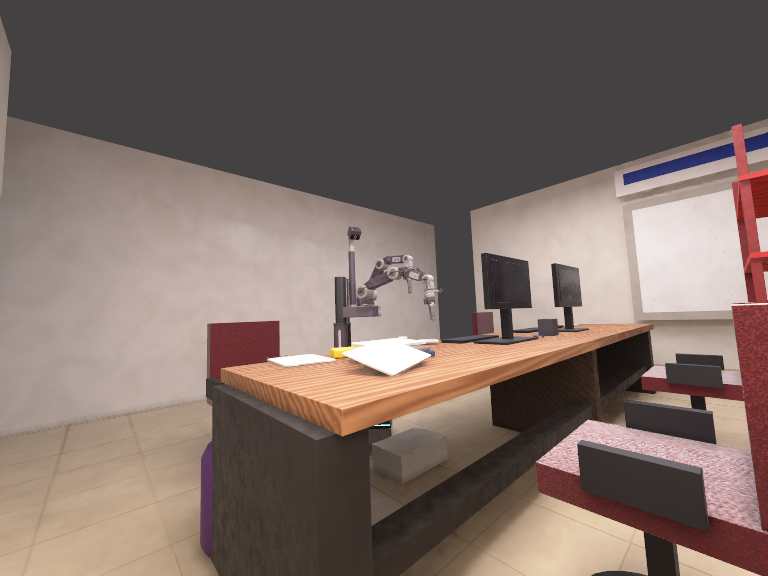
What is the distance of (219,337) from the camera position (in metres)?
2.045

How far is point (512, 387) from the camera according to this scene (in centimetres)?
250.7

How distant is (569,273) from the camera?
291.0 cm

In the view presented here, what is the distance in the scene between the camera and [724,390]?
5.430ft

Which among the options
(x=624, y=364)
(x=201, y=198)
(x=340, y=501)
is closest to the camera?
(x=340, y=501)

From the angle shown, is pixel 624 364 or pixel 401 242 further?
pixel 401 242

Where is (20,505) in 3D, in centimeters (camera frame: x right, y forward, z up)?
(-196.7, 170.3, -117.7)

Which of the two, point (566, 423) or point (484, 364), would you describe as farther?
point (566, 423)

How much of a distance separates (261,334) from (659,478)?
213.2 cm

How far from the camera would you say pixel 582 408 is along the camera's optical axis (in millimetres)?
2032

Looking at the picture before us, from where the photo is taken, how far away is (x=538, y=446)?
60.01 inches

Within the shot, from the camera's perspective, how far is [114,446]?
8.156ft

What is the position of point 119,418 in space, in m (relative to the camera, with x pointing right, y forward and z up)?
(-2.716, 3.232, -1.340)

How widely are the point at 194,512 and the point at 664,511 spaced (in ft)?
6.266

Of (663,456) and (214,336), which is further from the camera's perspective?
(214,336)

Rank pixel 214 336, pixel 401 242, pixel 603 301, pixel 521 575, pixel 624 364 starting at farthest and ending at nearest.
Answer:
1. pixel 401 242
2. pixel 603 301
3. pixel 624 364
4. pixel 214 336
5. pixel 521 575

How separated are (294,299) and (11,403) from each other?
9.720ft

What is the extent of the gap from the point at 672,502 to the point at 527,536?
897 millimetres

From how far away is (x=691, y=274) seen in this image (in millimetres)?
3870

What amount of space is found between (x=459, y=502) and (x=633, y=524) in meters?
0.518

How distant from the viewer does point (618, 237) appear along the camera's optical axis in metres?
4.568

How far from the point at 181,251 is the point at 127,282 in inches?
25.68

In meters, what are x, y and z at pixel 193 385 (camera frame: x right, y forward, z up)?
(-2.333, 3.855, -1.194)
